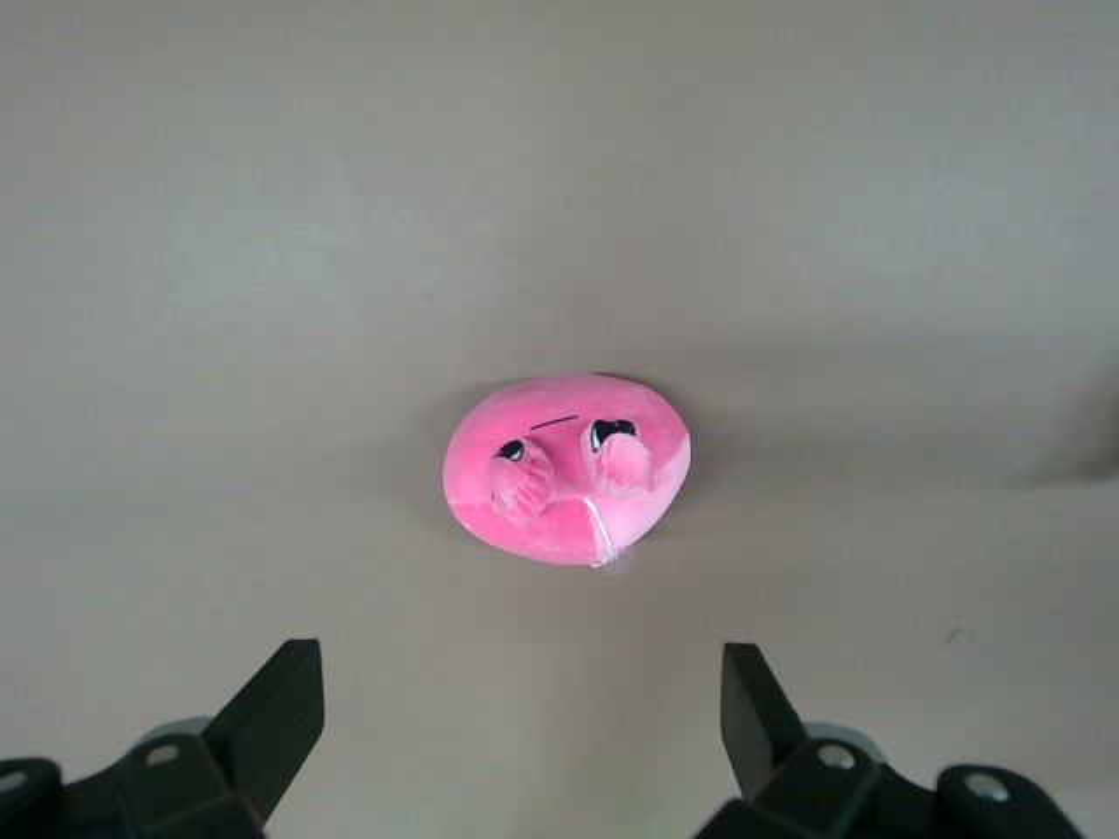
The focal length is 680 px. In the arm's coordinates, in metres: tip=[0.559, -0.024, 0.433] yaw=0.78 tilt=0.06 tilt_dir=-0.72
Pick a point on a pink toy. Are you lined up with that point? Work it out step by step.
Pink toy: at (565, 467)
Going straight down, the gripper lands at: (547, 459)
Gap right in the picture ≈ 0.012 m
Gap up in the picture ≈ -0.008 m
Picture right, in the arm's axes = (cos(yaw), sin(yaw)) = (cos(0.78), sin(0.78)) = (0.711, 0.703)
Picture up, in the arm's axes = (-sin(yaw), cos(yaw)) = (-0.703, 0.711)
Move = gap right * picture right + gap up * picture up = 0.012 * (0.711, 0.703) + (-0.008) * (-0.703, 0.711) = (0.014, 0.003) m
New position = tip + move = (0.559, -0.024) + (0.014, 0.003) = (0.573, -0.021) m
Length of the move = sqrt(0.014^2 + 0.003^2) = 0.014 m
Lined up (within 0.02 m)? 0.014 < 0.02, so yes
